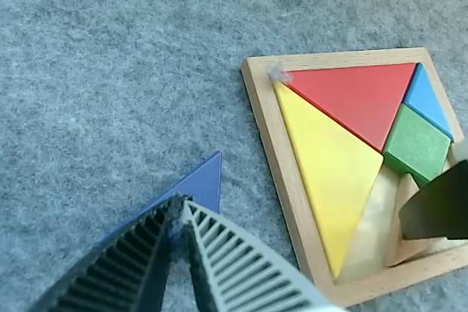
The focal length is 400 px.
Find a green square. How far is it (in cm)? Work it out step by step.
Location: (416, 146)
Endpoints: (390, 133), (443, 162)
Size in pixels = √((443 − 390)² + (162 − 133)²) = 60 px
True size ≈ 3.1 cm
Depth = focal length × true size ÷ size in pixels = 400 × 3.1 ÷ 60 = 20.7 cm
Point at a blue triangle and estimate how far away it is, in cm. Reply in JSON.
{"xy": [421, 98], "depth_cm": 21.2}
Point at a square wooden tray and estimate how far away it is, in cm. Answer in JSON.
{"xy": [395, 278], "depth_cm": 17.7}
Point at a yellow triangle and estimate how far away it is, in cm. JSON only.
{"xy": [340, 167], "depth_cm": 18.4}
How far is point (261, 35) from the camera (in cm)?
21.2
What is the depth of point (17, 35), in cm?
17.1
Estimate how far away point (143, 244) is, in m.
0.107
